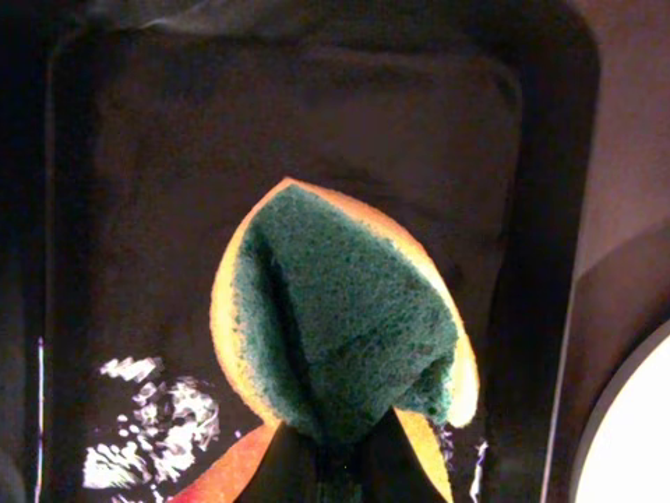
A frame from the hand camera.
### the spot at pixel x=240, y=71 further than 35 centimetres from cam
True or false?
false

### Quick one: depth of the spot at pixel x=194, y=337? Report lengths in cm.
The camera is 17.8 centimetres from the spot at pixel x=194, y=337.

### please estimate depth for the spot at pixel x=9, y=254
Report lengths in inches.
About 6.6 inches.

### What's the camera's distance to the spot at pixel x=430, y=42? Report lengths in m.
Close to 0.159 metres.

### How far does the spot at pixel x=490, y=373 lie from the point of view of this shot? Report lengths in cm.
Somewhere near 17.0 centimetres.

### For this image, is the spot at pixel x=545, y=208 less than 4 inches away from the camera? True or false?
false

